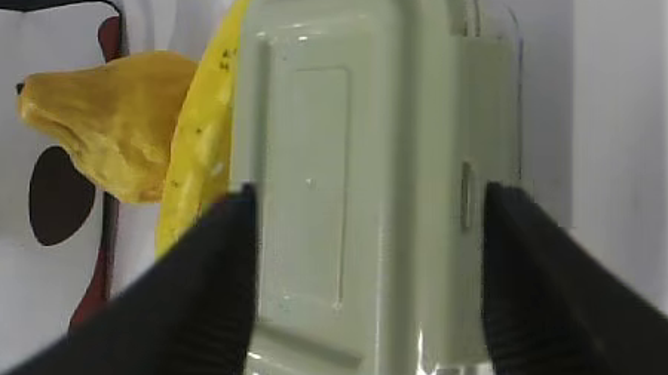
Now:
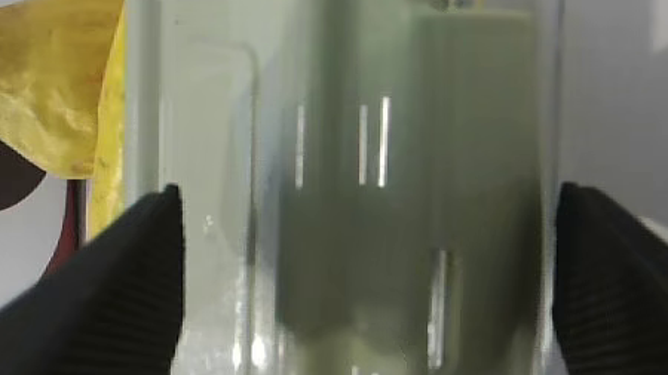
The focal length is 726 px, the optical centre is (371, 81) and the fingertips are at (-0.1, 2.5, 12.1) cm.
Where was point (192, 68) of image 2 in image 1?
[298, 86]
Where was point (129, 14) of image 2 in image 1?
[245, 56]
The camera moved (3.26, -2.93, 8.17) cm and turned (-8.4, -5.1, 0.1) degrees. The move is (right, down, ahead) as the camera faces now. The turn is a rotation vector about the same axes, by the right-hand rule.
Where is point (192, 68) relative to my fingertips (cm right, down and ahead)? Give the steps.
Same point in image 1: (298, 86)
Lens distortion: small
Corrected for the turn = (298, 86) rotated by (8.4, 5.1, -0.1) degrees = (363, -21)
Disparity in x = 363 - 192 = 171 px
Pixels from centre = 363 - 371 = -8 px
Depth = (focal length × move right - pixels from centre × move ahead) / disparity = (726 × 3.26 - (-8) × 8.17) / 171 = (2366.76 - (-65.36)) / 171 = 2432.12 / 171 = 14.2 cm
Right of the camera = (x - centre x) × depth / focal length = (192 - 371) × 14.2 / 726 = -3.5 cm
Down from the camera = (y - centre y) × depth / focal length = (68 - 81) × 14.2 / 726 = -0.3 cm
From the fingertips = (right, down, depth) - fingertips = (-3.5, -0.3, 14.2) - (-0.1, 2.5, 12.1) = (-3.4, -2.8, 2.1) cm
Would closing now pinch that exact spot? no
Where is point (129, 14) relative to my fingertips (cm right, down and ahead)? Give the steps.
Same point in image 1: (245, 56)
Lens distortion: small
Corrected for the turn = (245, 56) rotated by (8.4, 5.1, -0.1) degrees = (309, -51)
Disparity in x = 309 - 129 = 180 px
Pixels from centre = 309 - 371 = -62 px
Depth = (focal length × move right - pixels from centre × move ahead) / disparity = (726 × 3.26 - (-62) × 8.17) / 180 = (2366.76 - (-506.54)) / 180 = 2873.3 / 180 = 16.0 cm
Right of the camera = (x - centre x) × depth / focal length = (129 - 371) × 16.0 / 726 = -5.3 cm
Down from the camera = (y - centre y) × depth / focal length = (14 - 81) × 16.0 / 726 = -1.5 cm
From the fingertips = (right, down, depth) - fingertips = (-5.3, -1.5, 16.0) - (-0.1, 2.5, 12.1) = (-5.2, -4.0, 3.9) cm
Would closing now pinch that exact spot? no
